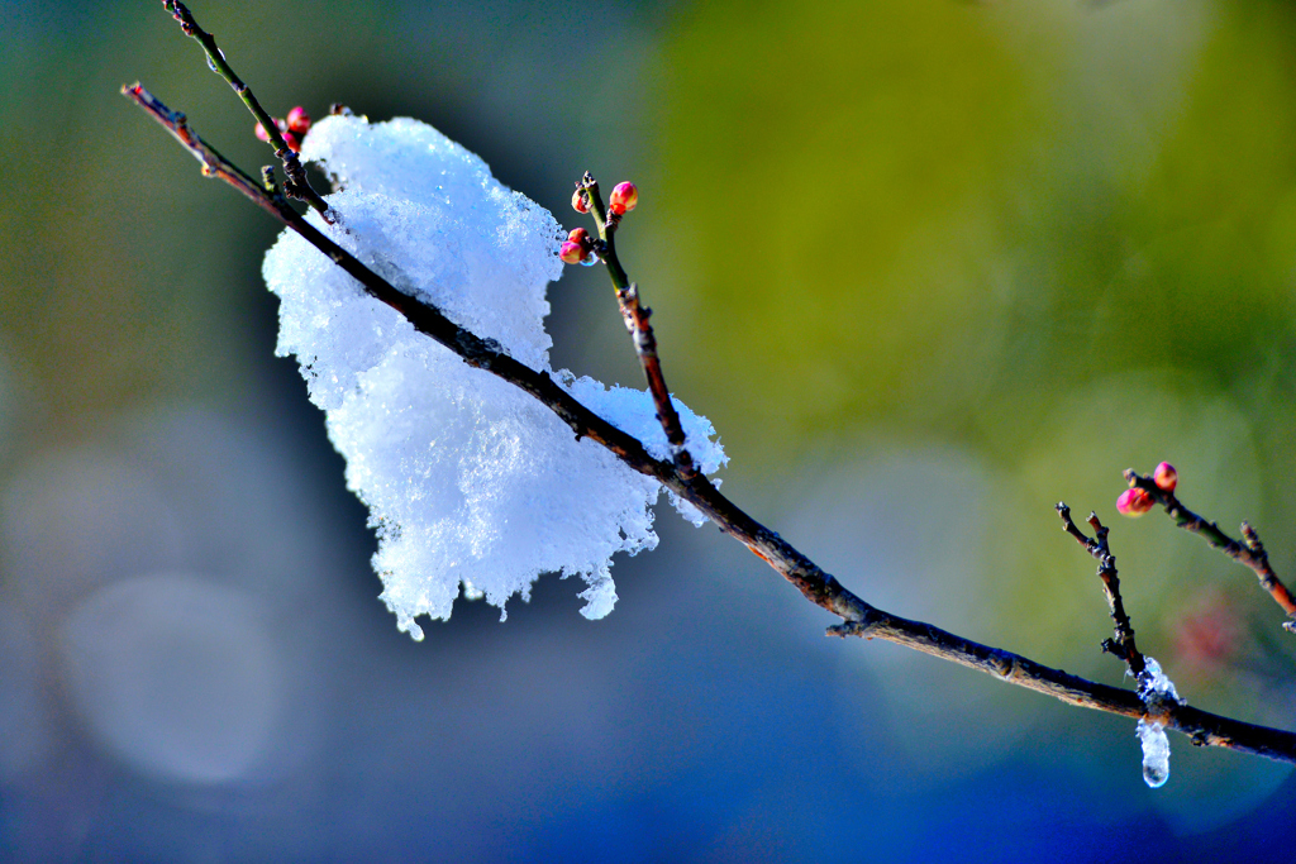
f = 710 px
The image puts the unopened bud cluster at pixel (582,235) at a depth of 8.8 cm.
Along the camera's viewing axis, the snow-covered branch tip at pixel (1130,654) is 9.6 cm out.
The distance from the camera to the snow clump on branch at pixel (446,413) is 10.5 cm.
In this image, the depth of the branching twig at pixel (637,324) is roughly 7.8 cm.
